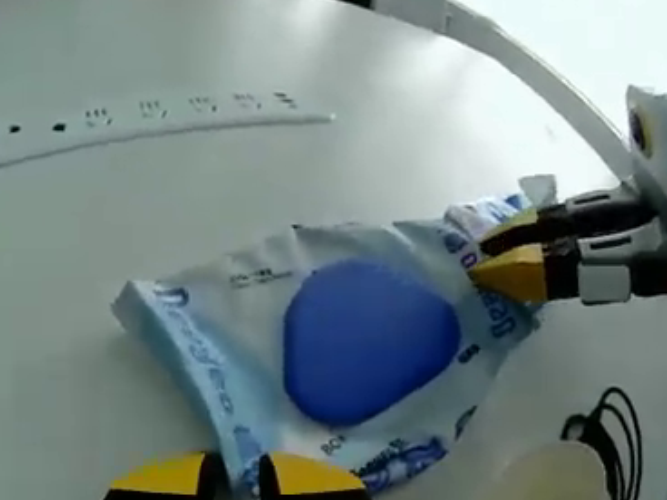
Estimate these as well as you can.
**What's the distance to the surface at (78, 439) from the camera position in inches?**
4.4

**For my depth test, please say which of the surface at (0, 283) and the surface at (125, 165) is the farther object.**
surface at (125, 165)

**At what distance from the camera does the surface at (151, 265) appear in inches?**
6.8

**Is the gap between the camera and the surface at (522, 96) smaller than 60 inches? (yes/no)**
Yes.

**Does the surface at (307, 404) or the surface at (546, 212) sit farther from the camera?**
surface at (546, 212)

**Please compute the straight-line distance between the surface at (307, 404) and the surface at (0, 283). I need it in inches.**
6.1

